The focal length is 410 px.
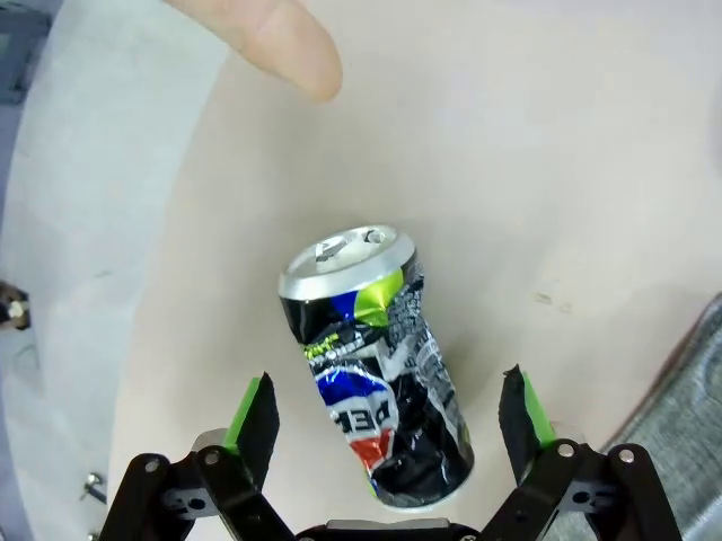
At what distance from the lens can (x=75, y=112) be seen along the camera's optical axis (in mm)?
981

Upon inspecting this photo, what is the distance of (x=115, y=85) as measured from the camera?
95.6cm

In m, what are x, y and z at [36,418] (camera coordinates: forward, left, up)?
(1.389, 1.554, -0.671)

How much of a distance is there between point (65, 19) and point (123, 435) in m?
1.421

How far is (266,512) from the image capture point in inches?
3.07

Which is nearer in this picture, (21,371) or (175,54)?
(175,54)

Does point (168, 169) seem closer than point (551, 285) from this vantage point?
No

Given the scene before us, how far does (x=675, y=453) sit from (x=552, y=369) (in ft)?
0.291

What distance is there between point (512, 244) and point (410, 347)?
63mm

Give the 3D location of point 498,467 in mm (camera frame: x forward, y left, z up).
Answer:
(203, -74, -106)

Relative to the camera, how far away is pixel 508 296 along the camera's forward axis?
173 mm

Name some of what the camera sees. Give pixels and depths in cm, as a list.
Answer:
- tabletop (586, 170): 15.4 cm
- dark printed can (379, 367): 14.1 cm

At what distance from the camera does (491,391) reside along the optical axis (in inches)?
7.41

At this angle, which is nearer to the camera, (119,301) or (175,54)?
(175,54)

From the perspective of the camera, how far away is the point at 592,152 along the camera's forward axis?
5.98 inches

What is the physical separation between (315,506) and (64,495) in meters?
2.351

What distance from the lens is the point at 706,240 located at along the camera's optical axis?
15.9 centimetres

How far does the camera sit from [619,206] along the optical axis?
15.8cm
